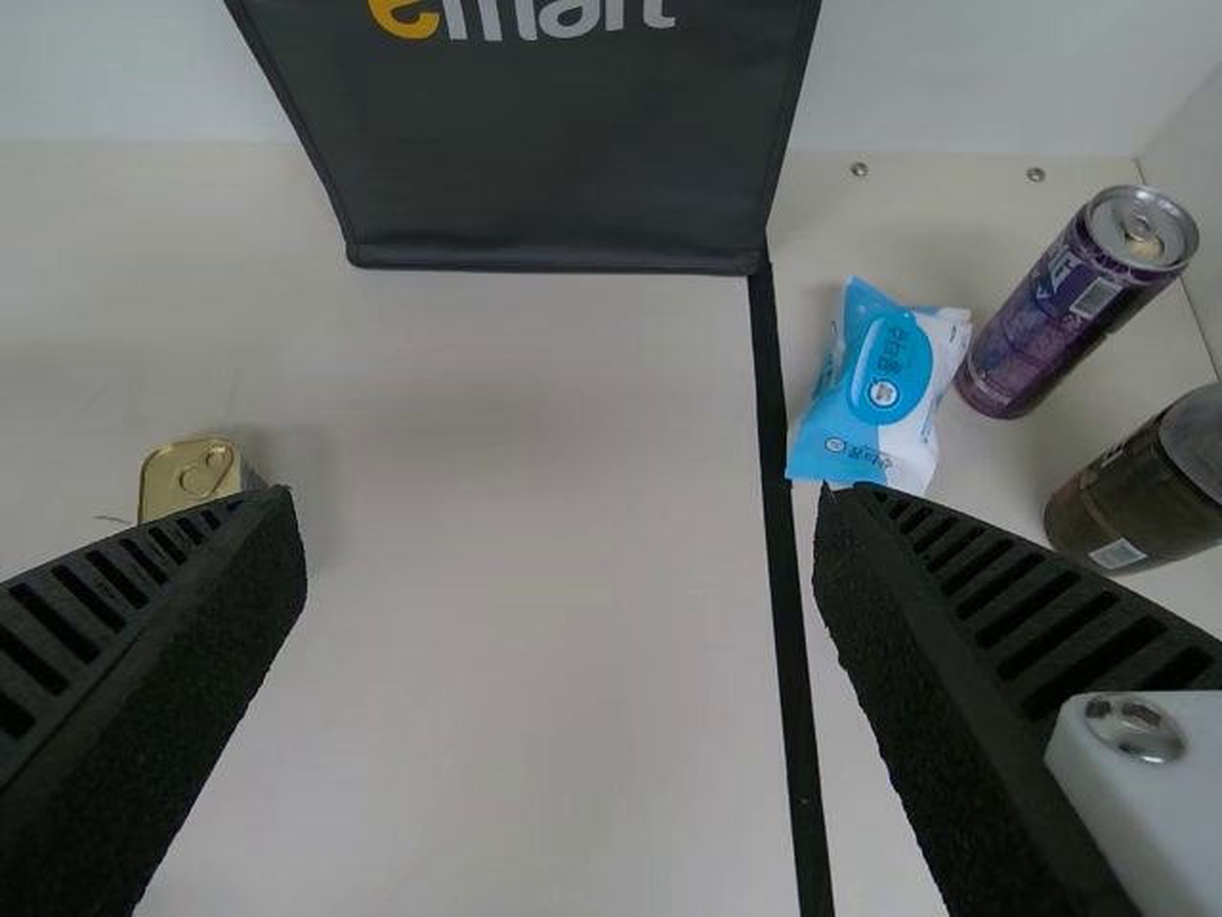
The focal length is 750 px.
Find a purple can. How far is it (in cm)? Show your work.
Location: (1074, 304)
Edges: (1037, 264), (1104, 337)
Apparent size = √((1104 - 1037)² + (337 - 264)²) = 99 px
Real size ≈ 5.4 cm
Depth = focal length · real size / apparent size = 750 · 5.4 / 99 = 40.9 cm
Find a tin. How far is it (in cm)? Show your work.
Location: (193, 480)
Edges: (139, 489), (240, 455)
Apparent size = √((240 - 139)² + (489 - 455)²) = 107 px
Real size ≈ 5.7 cm
Depth = focal length · real size / apparent size = 750 · 5.7 / 107 = 40.0 cm
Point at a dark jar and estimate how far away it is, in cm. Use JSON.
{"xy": [1146, 488], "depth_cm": 38.0}
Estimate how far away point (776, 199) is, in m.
0.578
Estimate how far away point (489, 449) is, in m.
0.483
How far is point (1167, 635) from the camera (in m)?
0.074
